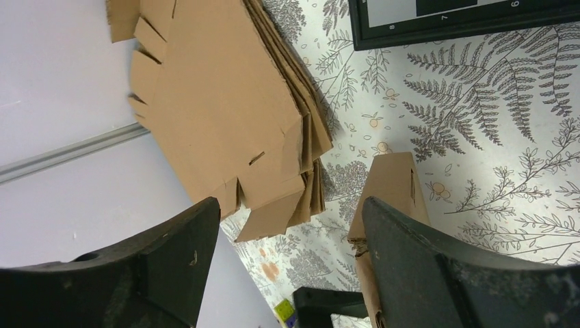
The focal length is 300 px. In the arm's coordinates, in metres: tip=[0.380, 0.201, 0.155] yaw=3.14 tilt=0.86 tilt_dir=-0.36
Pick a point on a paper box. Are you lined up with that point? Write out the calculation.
Paper box: at (393, 184)
Going straight down, the gripper lands at: (430, 116)
Gap right in the picture ~ 0.012 m (measured parallel to the ground, though from here the point appears left of the landing spot)
Gap up in the picture ~ -0.026 m
Picture right, in the arm's axes = (cos(yaw), sin(yaw)) = (cos(3.14), sin(3.14)) = (-1.000, 0.002)
Picture up, in the arm's axes = (-sin(yaw), cos(yaw)) = (-0.002, -1.000)
Move = gap right * picture right + gap up * picture up = 0.012 * (-1.000, 0.002) + (-0.026) * (-0.002, -1.000) = (-0.012, 0.026) m
New position = tip + move = (0.380, 0.201) + (-0.012, 0.026) = (0.368, 0.227) m
Length of the move = sqrt((-0.012)**2 + 0.026**2) = 0.029 m
Lined up (within 0.02 m)? 0.029 >= 0.02, so no
